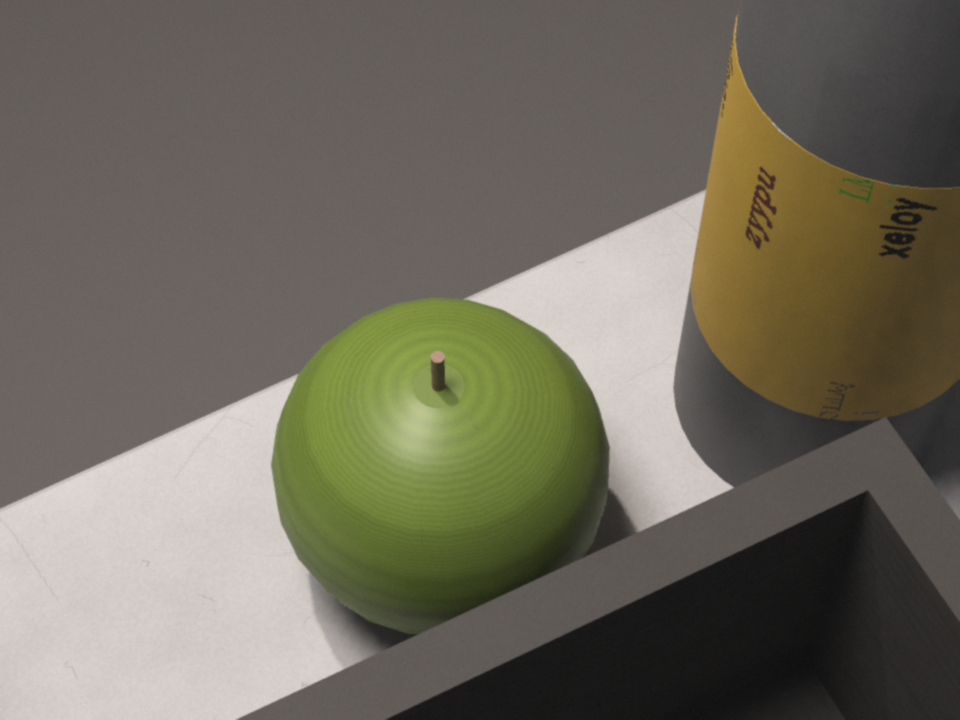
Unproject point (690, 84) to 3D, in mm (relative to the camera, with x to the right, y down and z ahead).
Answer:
(168, -220, 1463)

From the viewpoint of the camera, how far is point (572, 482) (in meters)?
0.342

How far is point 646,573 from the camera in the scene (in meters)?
0.303

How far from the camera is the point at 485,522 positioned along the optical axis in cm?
33.3

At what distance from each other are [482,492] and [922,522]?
78 mm

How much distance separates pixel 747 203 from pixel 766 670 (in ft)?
0.333

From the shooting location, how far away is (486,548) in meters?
0.335

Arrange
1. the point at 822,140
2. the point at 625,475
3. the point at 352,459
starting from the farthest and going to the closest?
1. the point at 625,475
2. the point at 352,459
3. the point at 822,140

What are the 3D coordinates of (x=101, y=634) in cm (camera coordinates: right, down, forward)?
(-7.8, 5.7, 37.8)

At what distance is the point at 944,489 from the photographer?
1.300 ft

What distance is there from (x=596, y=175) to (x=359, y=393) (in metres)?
1.091

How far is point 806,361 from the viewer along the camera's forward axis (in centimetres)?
34.5

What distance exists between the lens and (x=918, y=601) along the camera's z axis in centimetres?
31.0

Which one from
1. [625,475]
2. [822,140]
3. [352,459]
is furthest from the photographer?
[625,475]

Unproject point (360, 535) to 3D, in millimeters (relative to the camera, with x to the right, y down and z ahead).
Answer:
(-22, 32, 336)

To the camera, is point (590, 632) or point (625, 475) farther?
point (625, 475)

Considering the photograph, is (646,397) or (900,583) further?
(646,397)

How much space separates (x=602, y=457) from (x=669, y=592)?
0.052 meters

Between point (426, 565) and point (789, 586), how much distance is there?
0.218ft

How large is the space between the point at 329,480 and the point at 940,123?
0.128 metres

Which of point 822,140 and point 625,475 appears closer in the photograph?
point 822,140

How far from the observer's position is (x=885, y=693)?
34.0 centimetres

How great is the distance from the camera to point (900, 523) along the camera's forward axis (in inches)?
12.13
